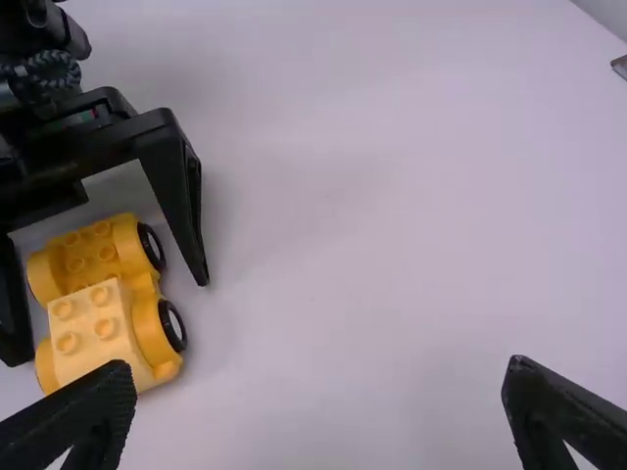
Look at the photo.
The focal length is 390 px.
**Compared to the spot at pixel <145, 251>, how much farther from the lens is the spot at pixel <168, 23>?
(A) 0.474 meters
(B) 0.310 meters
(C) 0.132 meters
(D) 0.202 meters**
(C)

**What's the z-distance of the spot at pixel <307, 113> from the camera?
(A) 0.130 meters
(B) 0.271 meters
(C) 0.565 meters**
(B)

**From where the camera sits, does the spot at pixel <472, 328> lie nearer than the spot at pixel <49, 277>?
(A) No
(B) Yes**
(A)

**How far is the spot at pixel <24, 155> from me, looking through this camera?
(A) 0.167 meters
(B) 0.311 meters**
(A)

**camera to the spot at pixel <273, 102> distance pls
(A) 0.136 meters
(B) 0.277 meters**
(B)

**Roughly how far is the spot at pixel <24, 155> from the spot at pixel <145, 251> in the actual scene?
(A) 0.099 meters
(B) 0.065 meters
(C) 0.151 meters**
(B)

